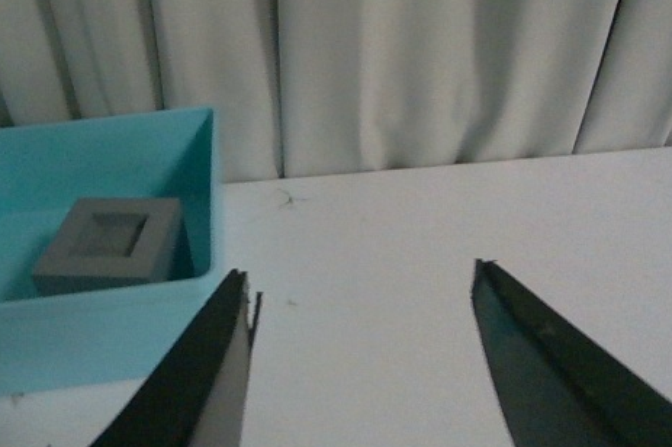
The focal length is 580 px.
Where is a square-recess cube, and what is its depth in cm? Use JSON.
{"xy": [112, 243], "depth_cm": 44.8}
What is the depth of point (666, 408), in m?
0.07
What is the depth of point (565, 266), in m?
0.50
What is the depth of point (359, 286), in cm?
49.7
